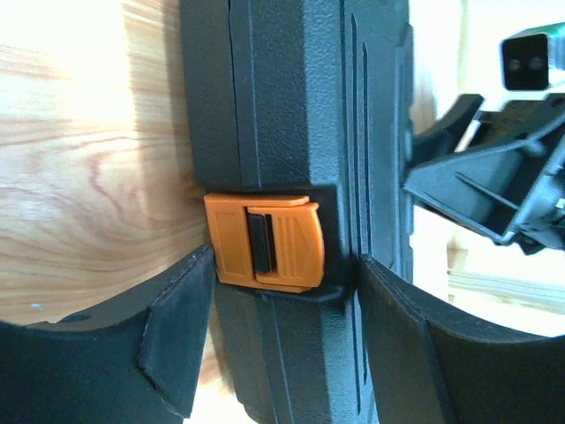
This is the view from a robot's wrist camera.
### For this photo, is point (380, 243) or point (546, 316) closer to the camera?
Point (380, 243).

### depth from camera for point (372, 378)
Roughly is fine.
119 mm.

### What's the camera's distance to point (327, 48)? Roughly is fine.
116 mm.

